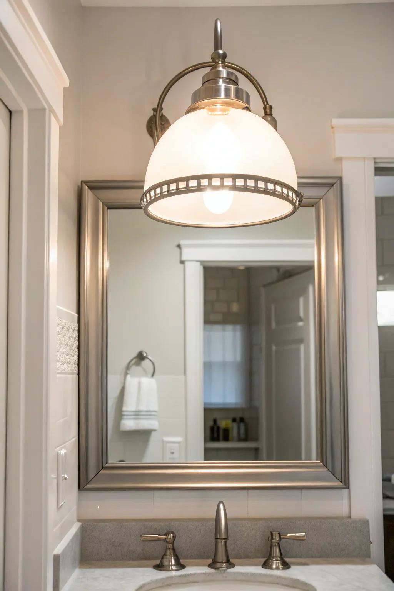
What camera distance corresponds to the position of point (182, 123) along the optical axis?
3.76 ft

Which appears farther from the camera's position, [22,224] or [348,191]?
[348,191]

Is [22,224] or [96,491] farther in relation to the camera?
[96,491]

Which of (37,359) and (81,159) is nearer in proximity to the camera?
(37,359)

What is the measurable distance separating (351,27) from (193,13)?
48cm

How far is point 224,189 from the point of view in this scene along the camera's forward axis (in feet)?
3.38

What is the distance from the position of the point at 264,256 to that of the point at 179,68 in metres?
0.63

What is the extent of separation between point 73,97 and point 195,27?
1.49ft

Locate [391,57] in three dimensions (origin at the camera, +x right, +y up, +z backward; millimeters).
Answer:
(587, 720, -1787)

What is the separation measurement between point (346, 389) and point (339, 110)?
0.83 m

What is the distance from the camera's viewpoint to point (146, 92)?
1.77 metres

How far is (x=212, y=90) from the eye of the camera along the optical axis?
1.13 metres

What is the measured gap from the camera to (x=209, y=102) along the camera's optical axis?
114cm

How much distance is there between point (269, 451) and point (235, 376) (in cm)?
23

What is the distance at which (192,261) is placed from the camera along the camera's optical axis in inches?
67.6

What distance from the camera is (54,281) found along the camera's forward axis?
1333 millimetres

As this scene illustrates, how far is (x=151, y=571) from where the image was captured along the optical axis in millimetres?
1492

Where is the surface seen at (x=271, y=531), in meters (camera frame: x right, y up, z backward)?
(0.20, -0.62, -1.56)

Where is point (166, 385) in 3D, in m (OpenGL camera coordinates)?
(-0.09, -0.26, -1.68)

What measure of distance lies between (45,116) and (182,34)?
703 millimetres

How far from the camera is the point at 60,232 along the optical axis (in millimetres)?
1472
